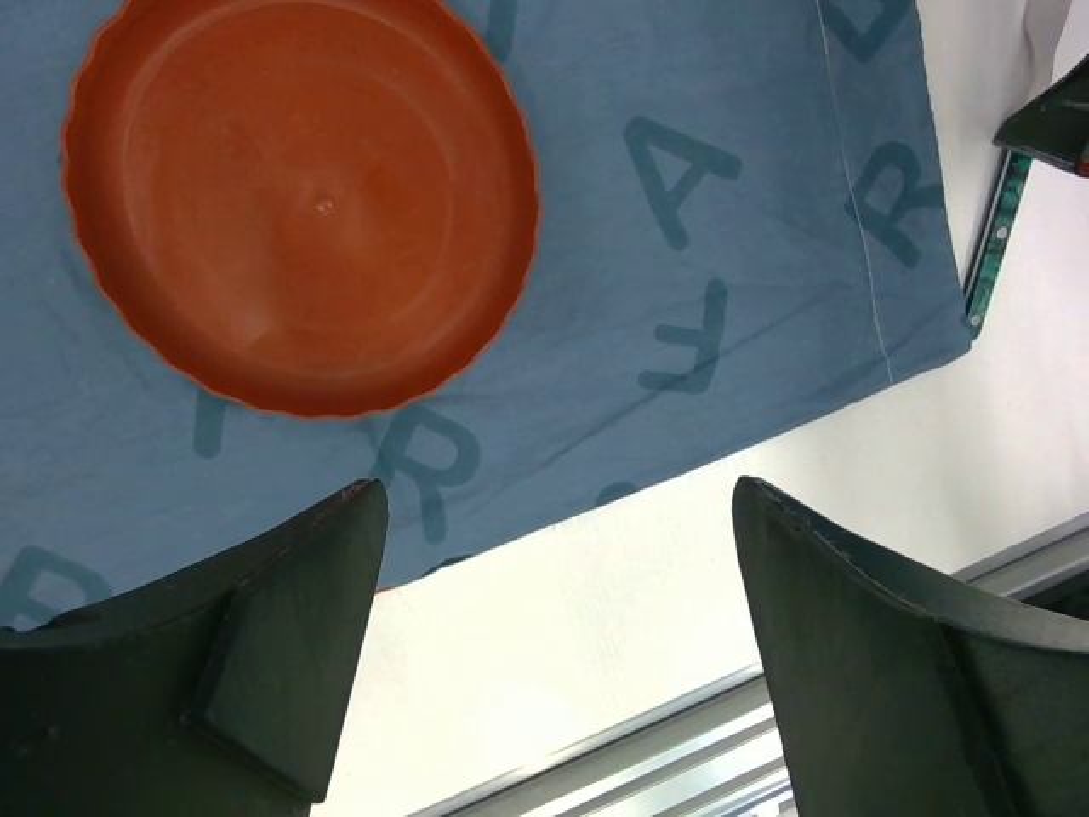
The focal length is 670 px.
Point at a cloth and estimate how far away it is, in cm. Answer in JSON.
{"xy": [742, 271], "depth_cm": 32.0}
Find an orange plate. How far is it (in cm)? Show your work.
Location: (300, 177)
Opposite edges: (72, 208), (538, 208)
Size in the image = 538 − 72 = 466 px
Physical size ≈ 17.3 cm
Depth = focal length × physical size / size in the image = 670 × 17.3 / 466 = 24.9 cm
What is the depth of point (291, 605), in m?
0.10
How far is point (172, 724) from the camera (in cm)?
7.0
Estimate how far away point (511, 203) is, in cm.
28.1
